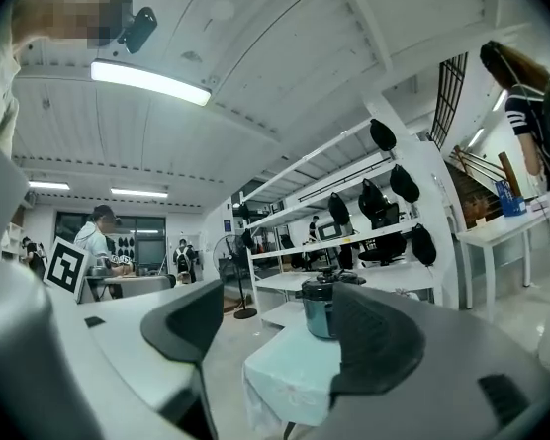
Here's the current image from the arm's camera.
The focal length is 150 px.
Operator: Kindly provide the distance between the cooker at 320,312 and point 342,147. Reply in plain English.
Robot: Between the cooker at 320,312 and point 342,147, the distance is 4.6 ft.
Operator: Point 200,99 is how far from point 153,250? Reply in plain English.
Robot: As the crow flies, point 153,250 to point 200,99 is 14.8 ft.
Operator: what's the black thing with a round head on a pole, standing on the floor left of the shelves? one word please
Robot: fan
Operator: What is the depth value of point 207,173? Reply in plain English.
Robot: The distance from the camera to point 207,173 is 10.1 ft.
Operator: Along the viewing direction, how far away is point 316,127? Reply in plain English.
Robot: Point 316,127 appears at a camera distance of 6.3 ft.
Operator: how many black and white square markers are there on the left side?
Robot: there is one square marker.
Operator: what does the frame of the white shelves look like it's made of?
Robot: it seems to be made of white painted metal.
